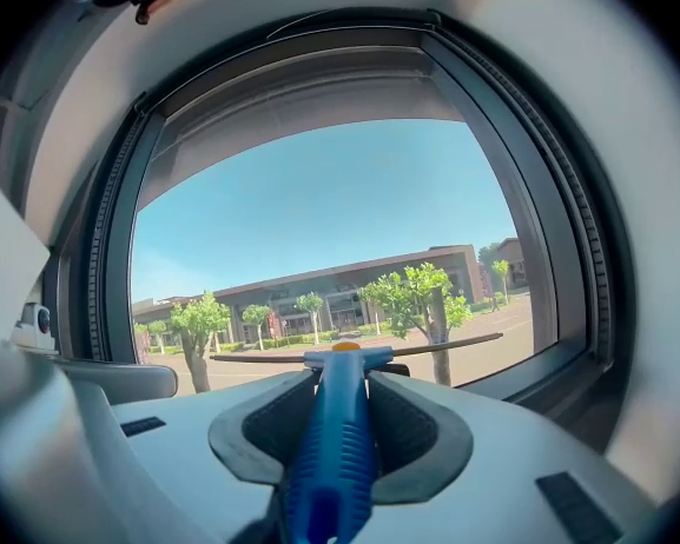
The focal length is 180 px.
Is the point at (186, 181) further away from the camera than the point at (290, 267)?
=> yes
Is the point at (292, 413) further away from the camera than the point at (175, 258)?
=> no
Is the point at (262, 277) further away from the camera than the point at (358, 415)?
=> yes
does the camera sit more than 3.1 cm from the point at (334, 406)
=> yes
